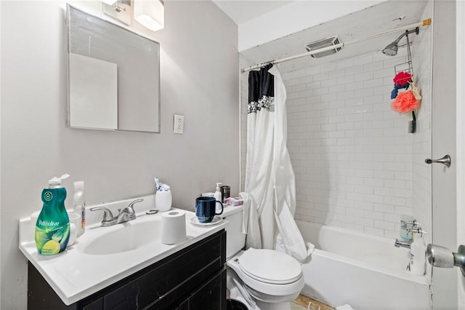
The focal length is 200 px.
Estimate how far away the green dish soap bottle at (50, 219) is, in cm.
68.5
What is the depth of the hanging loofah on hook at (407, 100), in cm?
148.9
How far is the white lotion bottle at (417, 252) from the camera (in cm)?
139.3
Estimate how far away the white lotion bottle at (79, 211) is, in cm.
87.3
